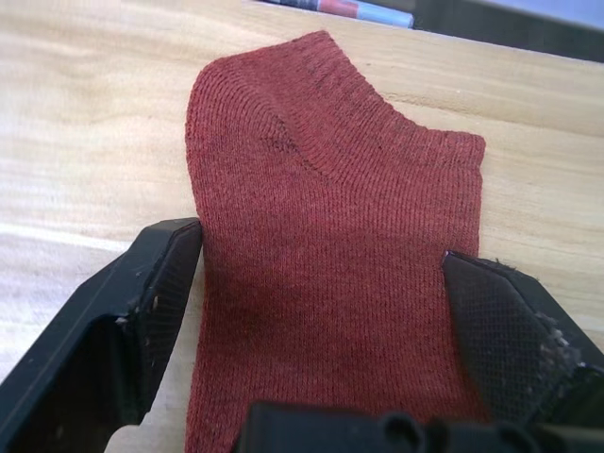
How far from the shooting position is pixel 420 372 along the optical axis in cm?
9.6

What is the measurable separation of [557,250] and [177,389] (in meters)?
0.12

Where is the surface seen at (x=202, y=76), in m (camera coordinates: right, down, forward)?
(-0.030, -0.046, 0.113)

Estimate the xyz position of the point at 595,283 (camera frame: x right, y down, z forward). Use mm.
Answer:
(93, 18, 113)

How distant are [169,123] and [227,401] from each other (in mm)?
82

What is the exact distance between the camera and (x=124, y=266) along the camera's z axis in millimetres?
69

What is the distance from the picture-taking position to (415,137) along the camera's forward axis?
0.12m

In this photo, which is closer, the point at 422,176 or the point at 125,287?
the point at 125,287

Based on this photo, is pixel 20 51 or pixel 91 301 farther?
pixel 20 51

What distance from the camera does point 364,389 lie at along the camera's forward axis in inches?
3.68

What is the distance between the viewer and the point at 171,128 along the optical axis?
0.373 ft

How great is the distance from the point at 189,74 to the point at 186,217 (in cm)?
5.0

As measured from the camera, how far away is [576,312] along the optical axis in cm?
11.0

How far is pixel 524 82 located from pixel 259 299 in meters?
0.12

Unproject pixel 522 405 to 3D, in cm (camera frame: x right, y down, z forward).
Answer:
(4.3, 3.4, 7.0)

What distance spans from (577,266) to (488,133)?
51mm

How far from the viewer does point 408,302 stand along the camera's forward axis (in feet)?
0.33

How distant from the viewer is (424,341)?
9.8cm

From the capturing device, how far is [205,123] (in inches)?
4.30

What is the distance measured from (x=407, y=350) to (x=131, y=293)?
7.0 cm

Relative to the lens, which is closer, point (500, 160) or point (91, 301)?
point (91, 301)
